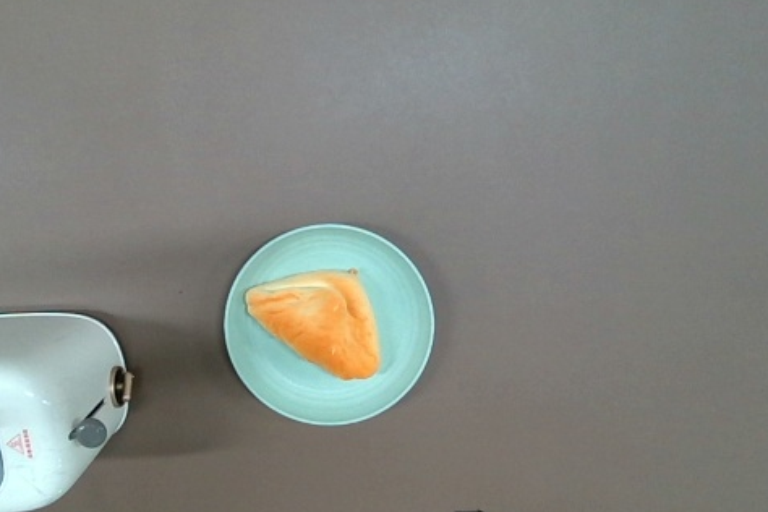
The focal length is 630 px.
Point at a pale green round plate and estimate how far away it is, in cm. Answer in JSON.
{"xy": [287, 383], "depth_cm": 62.6}
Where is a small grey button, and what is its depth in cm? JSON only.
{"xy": [89, 431], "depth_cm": 48.9}
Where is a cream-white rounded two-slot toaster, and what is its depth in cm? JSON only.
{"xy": [46, 378], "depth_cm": 48.7}
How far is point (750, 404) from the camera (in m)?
0.63
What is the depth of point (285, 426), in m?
0.65
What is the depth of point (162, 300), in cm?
61.8
